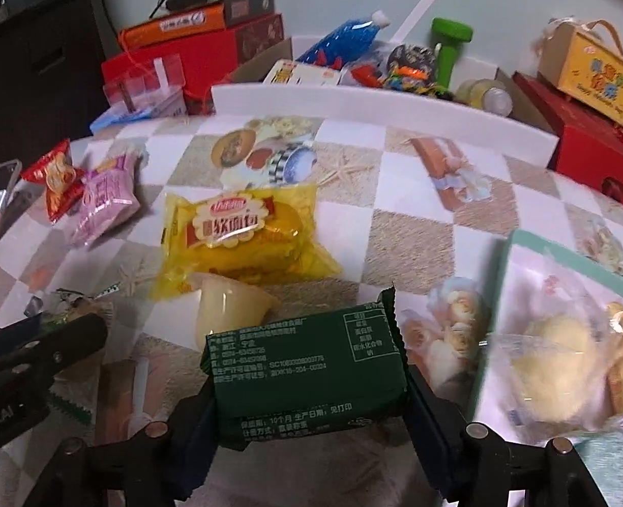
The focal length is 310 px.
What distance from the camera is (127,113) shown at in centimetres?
39.2

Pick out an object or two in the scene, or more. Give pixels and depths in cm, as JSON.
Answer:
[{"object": "dark green bar", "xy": [307, 375], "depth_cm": 9.7}, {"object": "red packet", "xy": [56, 179], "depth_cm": 23.5}, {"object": "yellow bag", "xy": [246, 237], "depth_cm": 16.3}, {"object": "jelly cup", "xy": [226, 309], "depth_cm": 14.5}, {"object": "pink packet", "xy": [104, 197], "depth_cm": 20.8}, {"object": "tray", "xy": [581, 267], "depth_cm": 15.9}]

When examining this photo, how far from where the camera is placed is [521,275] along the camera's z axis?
0.595ft

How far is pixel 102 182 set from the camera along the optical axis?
0.713 feet

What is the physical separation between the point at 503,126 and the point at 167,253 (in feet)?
1.093

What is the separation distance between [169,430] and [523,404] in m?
0.154

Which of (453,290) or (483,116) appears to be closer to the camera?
(453,290)

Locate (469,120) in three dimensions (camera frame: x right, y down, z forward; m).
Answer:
(0.164, -0.143, 0.278)

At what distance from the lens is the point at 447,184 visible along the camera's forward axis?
237 mm

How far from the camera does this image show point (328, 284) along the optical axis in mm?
188

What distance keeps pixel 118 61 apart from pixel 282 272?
21.85 inches

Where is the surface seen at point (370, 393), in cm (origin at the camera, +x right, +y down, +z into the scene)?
(1.9, 4.6, 9.4)

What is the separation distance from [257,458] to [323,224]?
15.4 cm

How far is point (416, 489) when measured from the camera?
11.0 cm

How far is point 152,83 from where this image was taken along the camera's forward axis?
1.437 ft

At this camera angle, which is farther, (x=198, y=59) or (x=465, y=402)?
(x=198, y=59)

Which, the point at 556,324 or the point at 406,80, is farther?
the point at 406,80

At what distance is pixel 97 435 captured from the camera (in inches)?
4.95
